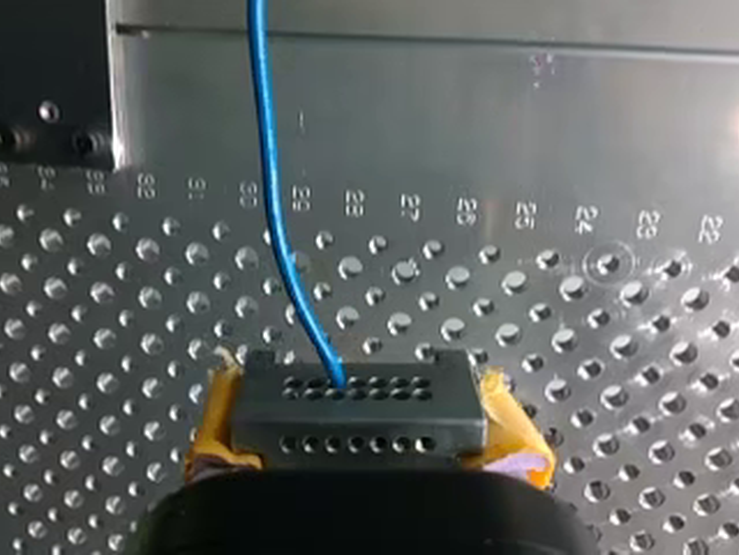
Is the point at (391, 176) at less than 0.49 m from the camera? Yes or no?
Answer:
yes
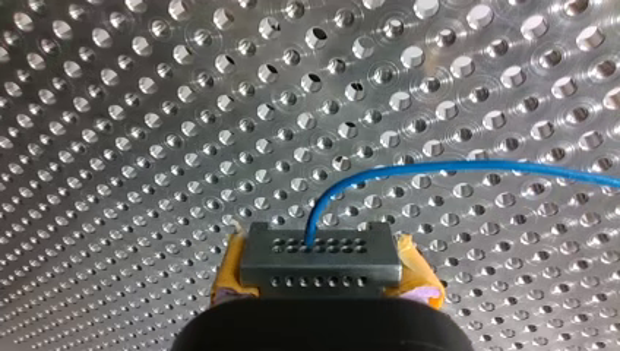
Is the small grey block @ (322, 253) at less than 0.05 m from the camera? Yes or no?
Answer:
no
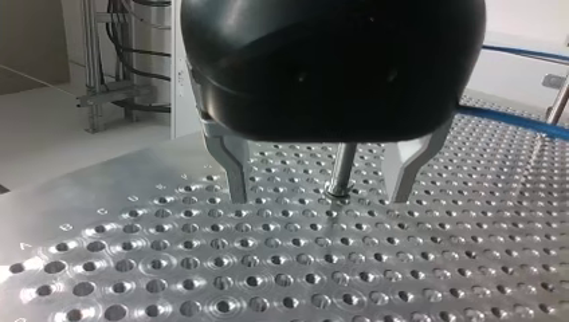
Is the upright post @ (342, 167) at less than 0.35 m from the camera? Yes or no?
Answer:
yes
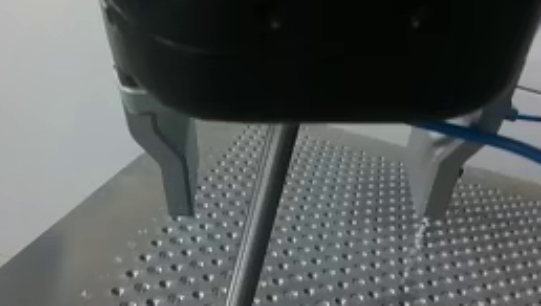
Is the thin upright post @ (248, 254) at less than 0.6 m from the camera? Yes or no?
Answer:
yes
